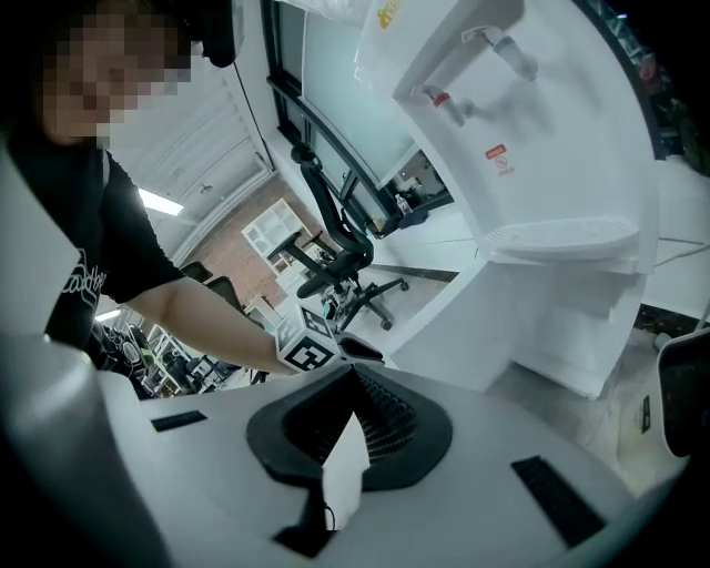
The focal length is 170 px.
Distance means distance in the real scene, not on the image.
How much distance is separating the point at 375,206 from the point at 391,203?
48.8 cm

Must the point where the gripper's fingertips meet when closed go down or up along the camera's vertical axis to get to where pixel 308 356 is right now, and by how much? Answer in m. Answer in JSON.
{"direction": "down", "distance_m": 0.052}

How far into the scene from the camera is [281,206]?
2.973 meters

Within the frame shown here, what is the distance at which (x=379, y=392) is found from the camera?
77mm

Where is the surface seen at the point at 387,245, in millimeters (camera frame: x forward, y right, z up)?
(1419, 297, 302)

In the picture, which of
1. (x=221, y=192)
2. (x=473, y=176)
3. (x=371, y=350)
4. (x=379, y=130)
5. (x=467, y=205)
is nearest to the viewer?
(x=473, y=176)

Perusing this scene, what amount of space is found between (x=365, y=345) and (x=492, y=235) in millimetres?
318

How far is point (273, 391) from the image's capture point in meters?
0.063

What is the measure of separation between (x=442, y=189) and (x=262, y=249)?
307.9 centimetres

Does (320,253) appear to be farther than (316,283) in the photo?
Yes

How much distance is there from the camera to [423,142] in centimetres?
22.1

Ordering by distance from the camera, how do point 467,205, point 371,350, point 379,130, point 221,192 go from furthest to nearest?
point 221,192 → point 379,130 → point 371,350 → point 467,205

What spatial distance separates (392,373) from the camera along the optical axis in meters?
0.092

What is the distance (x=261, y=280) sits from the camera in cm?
305.3

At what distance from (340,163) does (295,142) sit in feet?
3.639

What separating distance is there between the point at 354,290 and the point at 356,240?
0.392m

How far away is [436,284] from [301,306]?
1.016 meters

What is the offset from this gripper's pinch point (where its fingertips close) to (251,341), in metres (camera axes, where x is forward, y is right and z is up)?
(0.126, -0.154, -0.043)

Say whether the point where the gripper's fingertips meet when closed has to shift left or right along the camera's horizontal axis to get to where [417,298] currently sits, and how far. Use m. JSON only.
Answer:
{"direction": "right", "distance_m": 0.435}

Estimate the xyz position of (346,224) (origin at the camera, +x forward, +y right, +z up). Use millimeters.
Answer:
(1042, -44, 358)

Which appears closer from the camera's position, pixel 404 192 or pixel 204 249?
pixel 404 192

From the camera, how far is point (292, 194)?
3042 millimetres

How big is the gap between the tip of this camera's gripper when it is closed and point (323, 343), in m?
0.116

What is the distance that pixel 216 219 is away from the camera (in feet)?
8.827

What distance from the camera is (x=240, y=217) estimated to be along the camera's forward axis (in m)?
2.870

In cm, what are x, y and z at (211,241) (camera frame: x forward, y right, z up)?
(278.0, -291.4, 80.3)

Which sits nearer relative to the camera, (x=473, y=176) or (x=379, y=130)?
(x=473, y=176)
